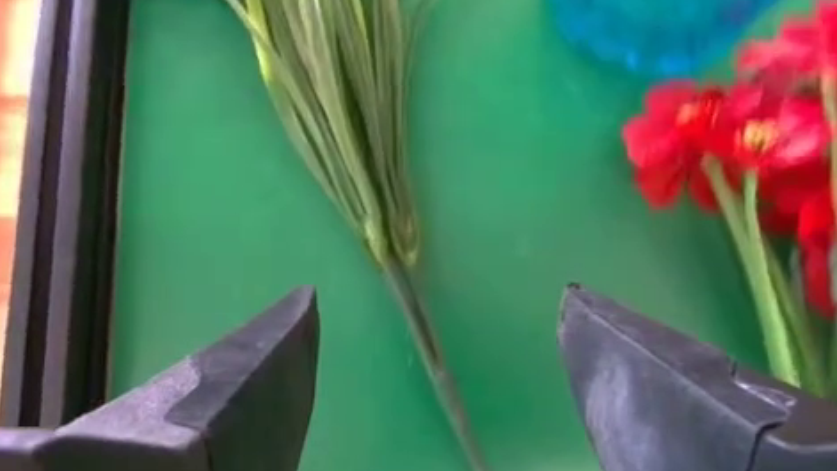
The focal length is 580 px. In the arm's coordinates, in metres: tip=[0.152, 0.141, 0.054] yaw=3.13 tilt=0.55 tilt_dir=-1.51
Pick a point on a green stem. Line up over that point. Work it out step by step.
Green stem: pixel (398, 276)
Going straight down, the gripper lands at: (435, 318)
Offset right in the picture ~ -0.010 m
Offset up in the picture ~ 0.012 m
Picture right, in the arm's axes = (cos(yaw), sin(yaw)) = (cos(3.13), sin(3.13)) = (-1.000, 0.012)
Picture up, in the arm's axes = (-sin(yaw), cos(yaw)) = (-0.012, -1.000)
Move = offset right * picture right + offset up * picture up = -0.010 * (-1.000, 0.012) + 0.012 * (-0.012, -1.000) = (0.010, -0.012) m
Target = tip + move = (0.152, 0.141) + (0.010, -0.012) = (0.162, 0.129) m
Distance to move = sqrt(0.010**2 + (-0.012)**2) = 0.016 m
Lined up before moving (within 0.02 m)? 0.016 < 0.02, so yes
